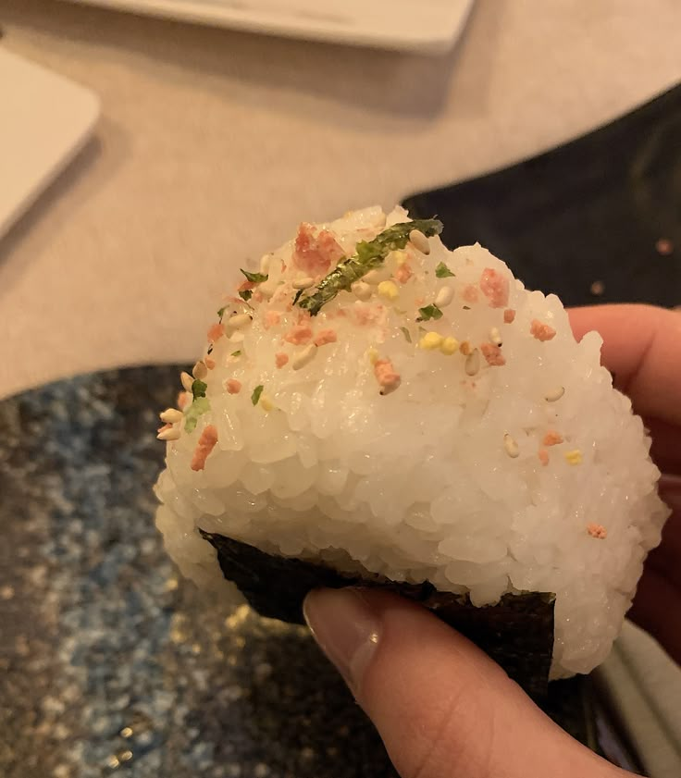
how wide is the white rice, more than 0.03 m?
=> Yes
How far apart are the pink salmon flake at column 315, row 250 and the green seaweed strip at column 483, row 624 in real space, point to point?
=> 0.057 m
